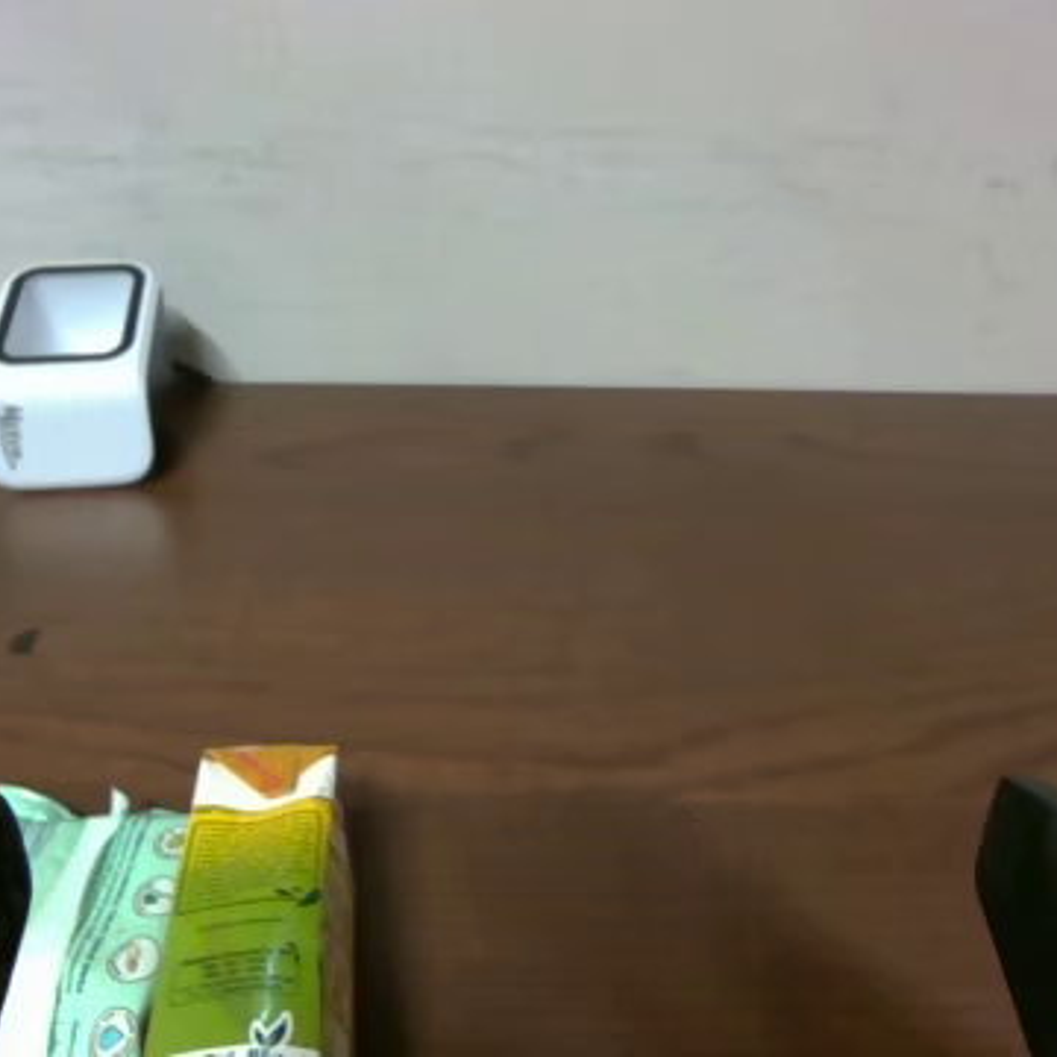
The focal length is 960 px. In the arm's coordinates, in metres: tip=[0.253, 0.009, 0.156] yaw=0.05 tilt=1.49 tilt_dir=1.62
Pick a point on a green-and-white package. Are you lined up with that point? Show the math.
Green-and-white package: at (77, 996)
Spot straight below the gripper: below the picture
Error right in the picture ≈ -0.098 m
Error up in the picture ≈ 0.072 m
Picture right, in the arm's axes = (cos(yaw), sin(yaw)) = (cos(0.05), sin(0.05)) = (0.999, 0.050)
Picture up, in the arm's axes = (-sin(yaw), cos(yaw)) = (-0.050, 0.999)
Move = error right × picture right + error up × picture up = -0.098 × (0.999, 0.050) + 0.072 × (-0.050, 0.999) = (-0.102, 0.067) m
Goal = tip + move = (0.253, 0.009) + (-0.102, 0.067) = (0.151, 0.076) m
Length of the move = √((-0.102)² + 0.067²) = 0.122 m
Lined up (within 0.02 m)? 0.122 ≥ 0.02, so no
